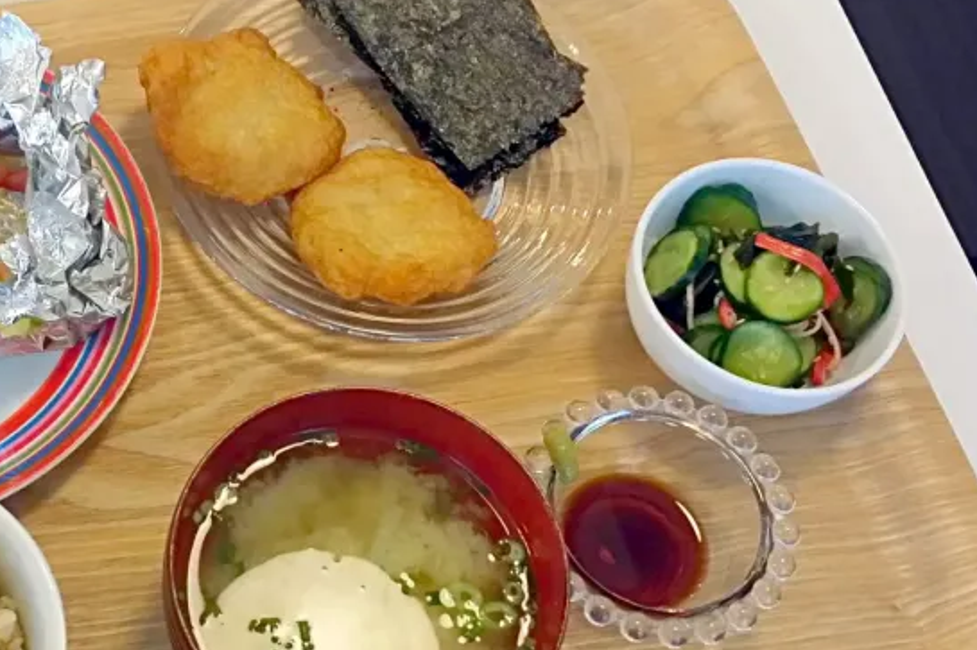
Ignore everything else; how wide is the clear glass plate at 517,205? 16.2 cm
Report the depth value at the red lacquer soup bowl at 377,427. 56.4 cm
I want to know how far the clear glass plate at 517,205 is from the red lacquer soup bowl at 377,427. 14.4 cm
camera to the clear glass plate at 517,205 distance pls 67.1 cm
